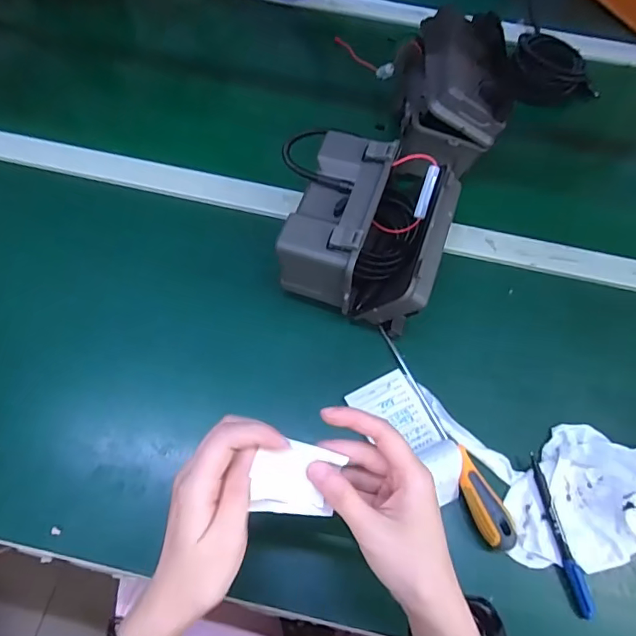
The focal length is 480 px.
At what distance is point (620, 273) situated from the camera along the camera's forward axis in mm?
570

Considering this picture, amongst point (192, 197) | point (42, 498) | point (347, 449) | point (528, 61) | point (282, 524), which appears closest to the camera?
point (347, 449)

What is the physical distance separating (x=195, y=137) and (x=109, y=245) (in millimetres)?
588

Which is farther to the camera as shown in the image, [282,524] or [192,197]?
[192,197]

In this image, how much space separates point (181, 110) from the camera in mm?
1012

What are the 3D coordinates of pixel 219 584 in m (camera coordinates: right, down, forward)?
(-0.059, 0.161, 0.292)

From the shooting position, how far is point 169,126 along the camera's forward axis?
1027 mm

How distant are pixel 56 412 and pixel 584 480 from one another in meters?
0.508

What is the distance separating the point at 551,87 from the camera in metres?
0.732

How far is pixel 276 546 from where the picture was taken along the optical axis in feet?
1.665

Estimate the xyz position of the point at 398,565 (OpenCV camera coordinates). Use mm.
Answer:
(51, 157, 306)

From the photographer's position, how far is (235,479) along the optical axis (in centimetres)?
30.3

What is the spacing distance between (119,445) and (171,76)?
31.34 inches

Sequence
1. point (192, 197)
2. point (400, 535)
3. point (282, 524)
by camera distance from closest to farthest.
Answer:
point (400, 535)
point (282, 524)
point (192, 197)

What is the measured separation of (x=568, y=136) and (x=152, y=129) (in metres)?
0.825

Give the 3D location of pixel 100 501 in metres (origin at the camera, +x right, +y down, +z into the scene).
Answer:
(-0.195, 0.165, 0.435)

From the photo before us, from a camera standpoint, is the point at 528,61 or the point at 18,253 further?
the point at 528,61

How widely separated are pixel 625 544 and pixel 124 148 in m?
1.081

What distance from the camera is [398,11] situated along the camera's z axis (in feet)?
2.630

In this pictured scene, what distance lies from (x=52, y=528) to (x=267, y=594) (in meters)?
0.217

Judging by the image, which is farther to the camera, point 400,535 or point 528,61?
point 528,61

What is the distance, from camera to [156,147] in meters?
1.044

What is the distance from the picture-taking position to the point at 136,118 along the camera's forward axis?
1.001 m
